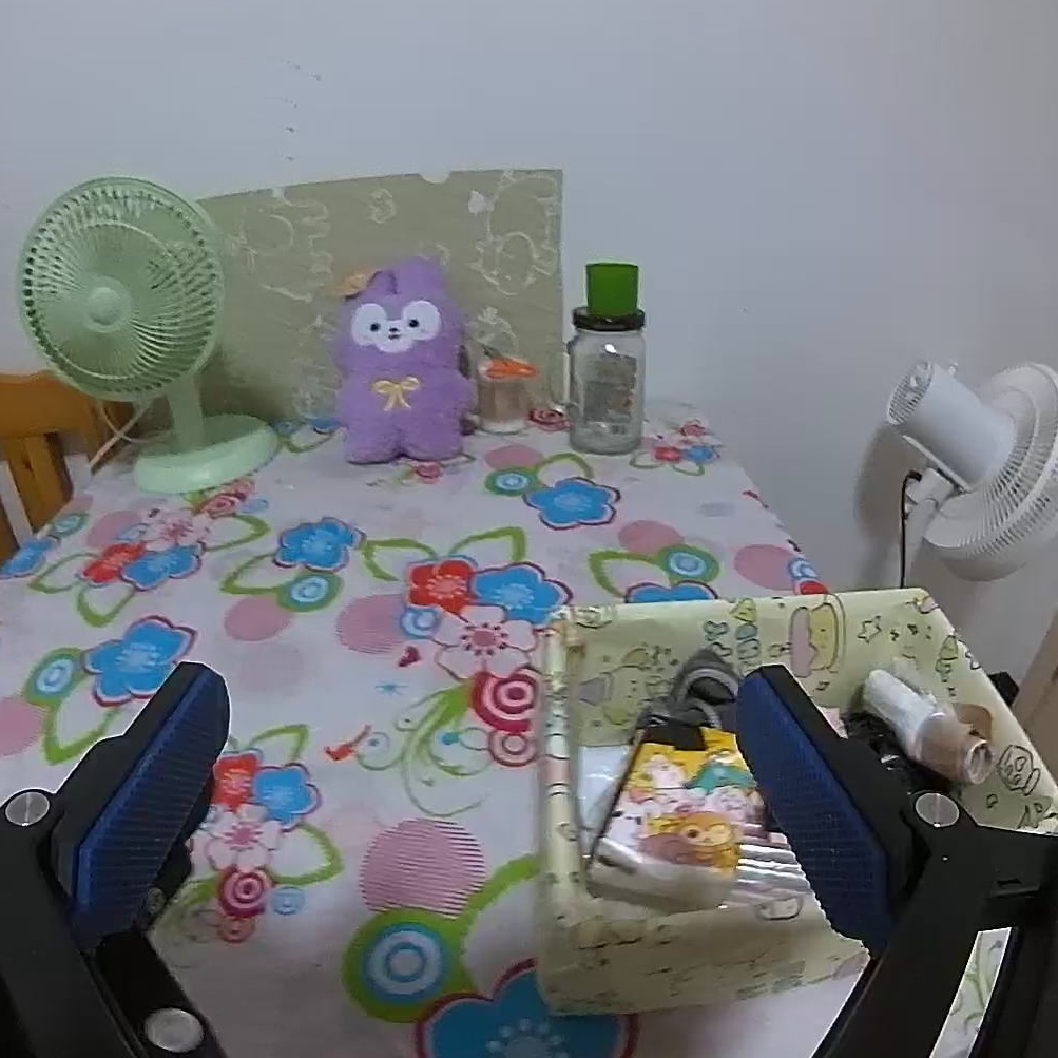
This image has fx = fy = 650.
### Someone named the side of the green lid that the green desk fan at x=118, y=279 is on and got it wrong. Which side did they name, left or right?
Right

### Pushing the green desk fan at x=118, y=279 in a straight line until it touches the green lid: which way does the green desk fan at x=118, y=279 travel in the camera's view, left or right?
Right

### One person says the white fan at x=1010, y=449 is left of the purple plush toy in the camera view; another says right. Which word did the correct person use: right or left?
Right

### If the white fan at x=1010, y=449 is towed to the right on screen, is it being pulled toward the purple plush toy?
No

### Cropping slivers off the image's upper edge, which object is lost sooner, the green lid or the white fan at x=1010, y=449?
The green lid

